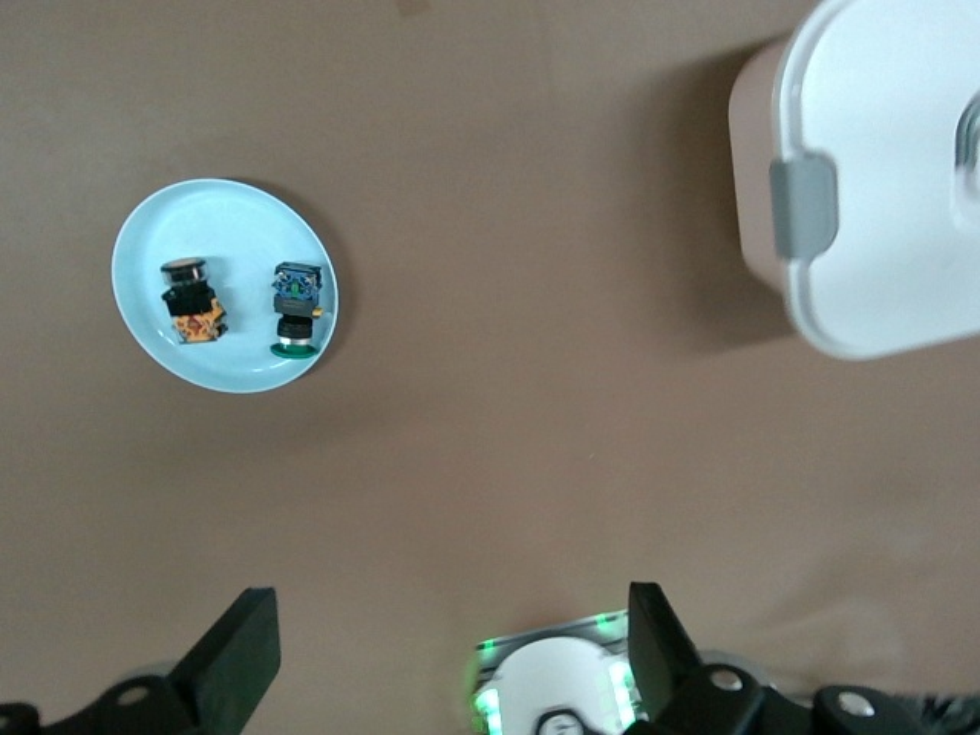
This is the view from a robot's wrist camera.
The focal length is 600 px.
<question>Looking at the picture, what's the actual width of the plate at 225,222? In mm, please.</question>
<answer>Around 183 mm, I'd say.</answer>
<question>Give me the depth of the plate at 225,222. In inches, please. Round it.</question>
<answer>Roughly 19 in.</answer>
